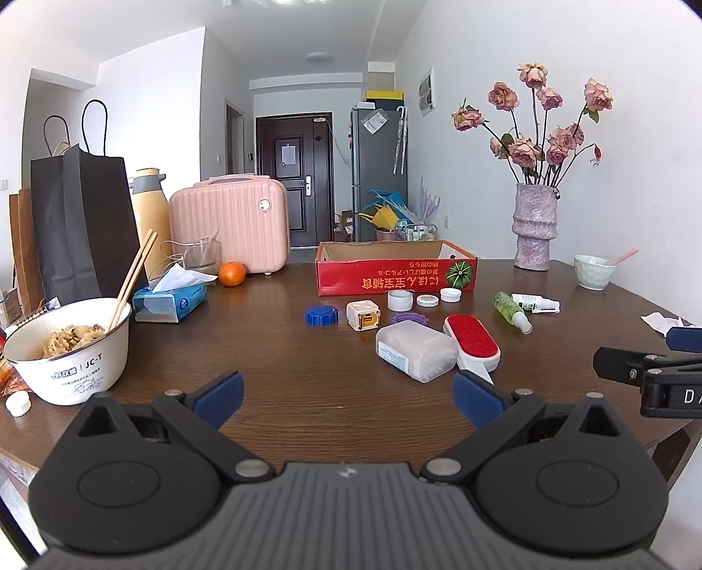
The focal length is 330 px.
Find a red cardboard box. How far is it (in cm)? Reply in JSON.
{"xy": [364, 268], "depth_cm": 63.0}
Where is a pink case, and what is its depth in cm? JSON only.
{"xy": [247, 206], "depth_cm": 74.0}
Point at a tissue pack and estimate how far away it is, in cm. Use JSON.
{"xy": [171, 305], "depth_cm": 51.2}
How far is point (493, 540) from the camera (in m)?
0.04
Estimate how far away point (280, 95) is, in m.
4.29
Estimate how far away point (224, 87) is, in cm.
302.4
